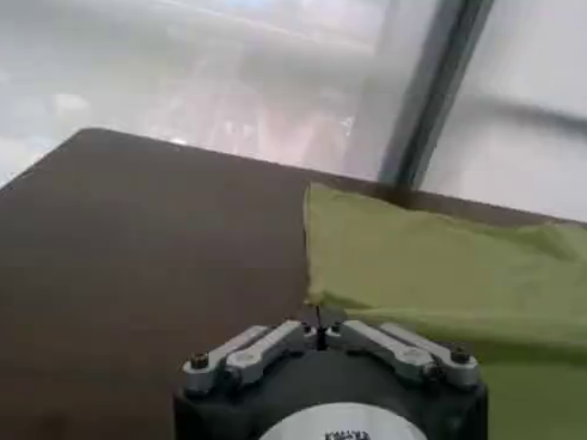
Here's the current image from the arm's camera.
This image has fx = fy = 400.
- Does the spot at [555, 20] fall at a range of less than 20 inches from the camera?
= No
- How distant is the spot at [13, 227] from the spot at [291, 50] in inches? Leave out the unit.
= 19.4
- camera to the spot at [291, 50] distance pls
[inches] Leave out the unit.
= 25.9
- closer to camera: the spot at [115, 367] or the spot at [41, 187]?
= spot at [115, 367]
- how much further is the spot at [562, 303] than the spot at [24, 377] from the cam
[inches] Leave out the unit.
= 7.7
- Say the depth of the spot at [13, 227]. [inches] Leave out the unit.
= 13.0
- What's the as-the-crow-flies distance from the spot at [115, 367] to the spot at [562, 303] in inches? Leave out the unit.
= 17.2
